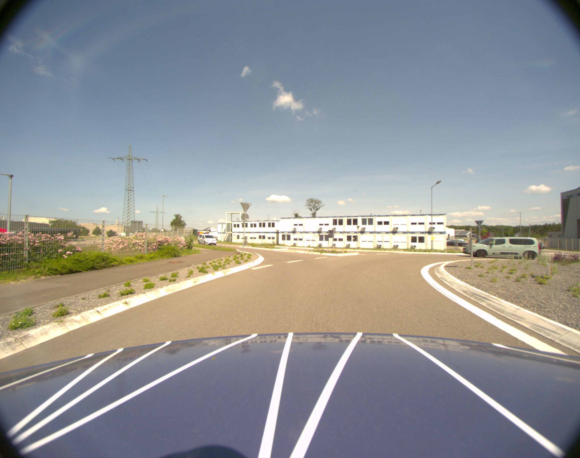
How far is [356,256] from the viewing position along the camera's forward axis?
17143 mm

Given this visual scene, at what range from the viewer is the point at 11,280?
235 inches

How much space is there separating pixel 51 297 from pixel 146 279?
7.56 feet

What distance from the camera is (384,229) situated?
3320 centimetres

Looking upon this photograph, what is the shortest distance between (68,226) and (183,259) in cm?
556

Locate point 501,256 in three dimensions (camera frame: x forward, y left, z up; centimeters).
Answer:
(1641, -1698, -203)

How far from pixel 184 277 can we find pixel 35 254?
4.72 meters

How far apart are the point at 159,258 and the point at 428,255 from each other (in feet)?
72.6

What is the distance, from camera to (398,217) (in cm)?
3250

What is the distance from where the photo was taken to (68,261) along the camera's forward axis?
7.47 meters

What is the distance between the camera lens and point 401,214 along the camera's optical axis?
1277 inches

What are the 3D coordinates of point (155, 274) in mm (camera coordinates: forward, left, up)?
(7953, 5289, -1699)

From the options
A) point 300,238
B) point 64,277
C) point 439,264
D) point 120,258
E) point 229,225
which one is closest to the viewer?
point 64,277

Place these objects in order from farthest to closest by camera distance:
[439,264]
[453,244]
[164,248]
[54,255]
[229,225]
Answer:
[229,225] → [453,244] → [164,248] → [439,264] → [54,255]

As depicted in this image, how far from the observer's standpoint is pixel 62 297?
507cm

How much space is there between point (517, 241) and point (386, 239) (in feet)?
56.4

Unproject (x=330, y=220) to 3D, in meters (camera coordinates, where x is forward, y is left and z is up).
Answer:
(36.42, -7.01, 1.96)

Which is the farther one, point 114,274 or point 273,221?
point 273,221

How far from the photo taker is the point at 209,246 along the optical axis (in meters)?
25.8

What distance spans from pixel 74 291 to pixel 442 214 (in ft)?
125

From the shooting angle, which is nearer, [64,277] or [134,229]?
[64,277]

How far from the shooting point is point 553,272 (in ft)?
21.7

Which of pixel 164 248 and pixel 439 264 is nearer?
pixel 439 264
